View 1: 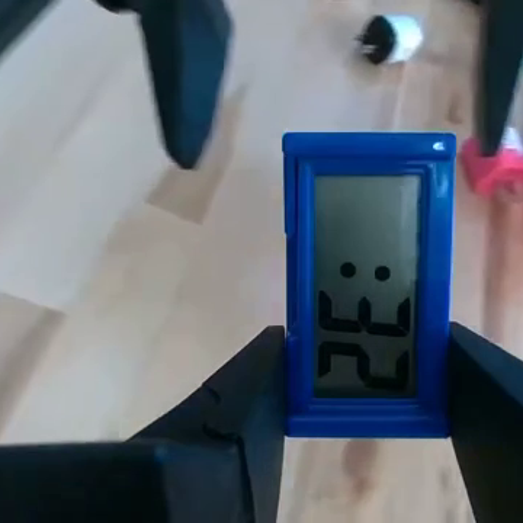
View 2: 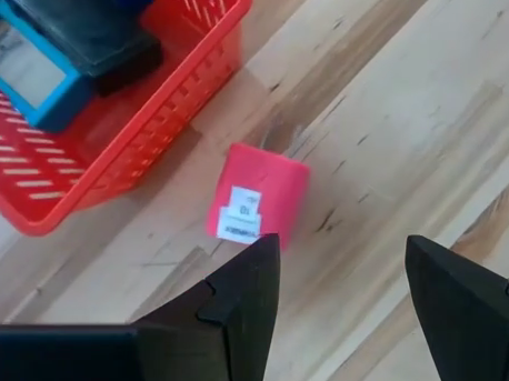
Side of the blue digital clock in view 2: left.
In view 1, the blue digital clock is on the right.
